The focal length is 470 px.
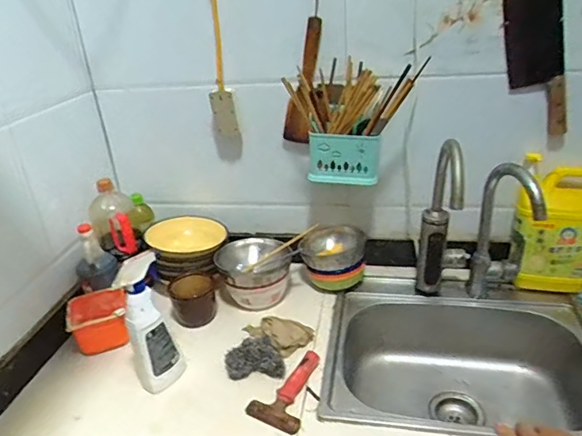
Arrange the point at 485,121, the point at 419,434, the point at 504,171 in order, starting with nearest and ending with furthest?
1. the point at 419,434
2. the point at 504,171
3. the point at 485,121

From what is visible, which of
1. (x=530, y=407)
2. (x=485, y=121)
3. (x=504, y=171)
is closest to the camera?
(x=504, y=171)

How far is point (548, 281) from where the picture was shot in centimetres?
103.8

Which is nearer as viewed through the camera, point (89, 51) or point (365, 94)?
point (365, 94)

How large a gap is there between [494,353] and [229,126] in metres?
0.790

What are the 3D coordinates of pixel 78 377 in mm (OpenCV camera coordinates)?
(-423, 317, 942)

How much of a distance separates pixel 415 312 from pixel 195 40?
0.772 metres

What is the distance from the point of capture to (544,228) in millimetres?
998

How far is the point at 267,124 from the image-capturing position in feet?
3.482

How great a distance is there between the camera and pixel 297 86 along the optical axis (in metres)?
0.922

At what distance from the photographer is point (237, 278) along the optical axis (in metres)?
1.015

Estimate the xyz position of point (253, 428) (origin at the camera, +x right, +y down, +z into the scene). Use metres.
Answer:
(-0.063, 0.352, 0.794)

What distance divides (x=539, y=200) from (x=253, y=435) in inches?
25.41

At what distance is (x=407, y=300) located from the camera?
42.38 inches

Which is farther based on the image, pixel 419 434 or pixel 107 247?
pixel 107 247

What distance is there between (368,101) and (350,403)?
585 mm

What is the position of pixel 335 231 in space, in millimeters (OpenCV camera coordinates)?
(106, 33, 1145)

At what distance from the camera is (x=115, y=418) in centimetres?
84.3

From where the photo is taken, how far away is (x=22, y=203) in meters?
0.922

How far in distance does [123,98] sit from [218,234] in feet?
1.289

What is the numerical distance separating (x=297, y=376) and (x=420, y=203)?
52.5 cm

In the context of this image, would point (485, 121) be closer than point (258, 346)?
No

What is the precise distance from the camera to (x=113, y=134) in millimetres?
1168
